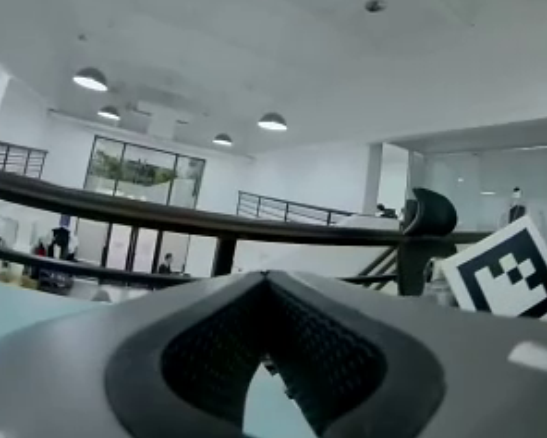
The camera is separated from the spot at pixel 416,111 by 339.0 centimeters.
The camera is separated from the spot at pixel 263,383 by 53.7 centimeters.
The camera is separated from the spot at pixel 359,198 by 450.8 centimeters.
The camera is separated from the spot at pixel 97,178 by 516.6 centimeters.
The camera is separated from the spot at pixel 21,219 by 518.7 centimeters.
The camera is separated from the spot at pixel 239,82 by 513.2 centimeters.
